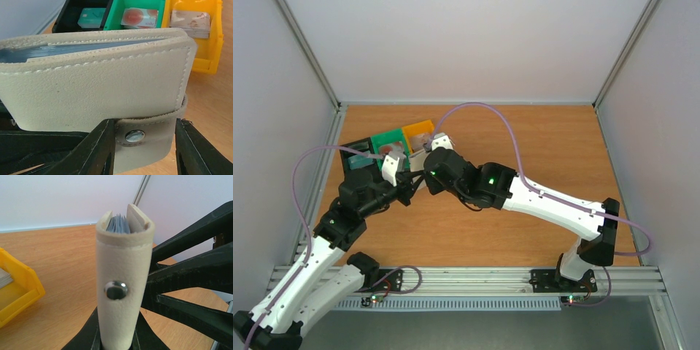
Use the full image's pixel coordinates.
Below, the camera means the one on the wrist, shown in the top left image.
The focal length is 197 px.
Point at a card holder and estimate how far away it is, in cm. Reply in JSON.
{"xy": [95, 80], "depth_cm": 7.5}
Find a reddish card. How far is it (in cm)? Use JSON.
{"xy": [139, 17], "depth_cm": 48.9}
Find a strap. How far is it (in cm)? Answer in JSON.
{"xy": [156, 129], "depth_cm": 10.5}
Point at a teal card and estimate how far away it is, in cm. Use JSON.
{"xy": [91, 17], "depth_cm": 51.7}
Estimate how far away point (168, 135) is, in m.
0.112
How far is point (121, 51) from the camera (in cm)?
7.2
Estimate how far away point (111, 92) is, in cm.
8.2
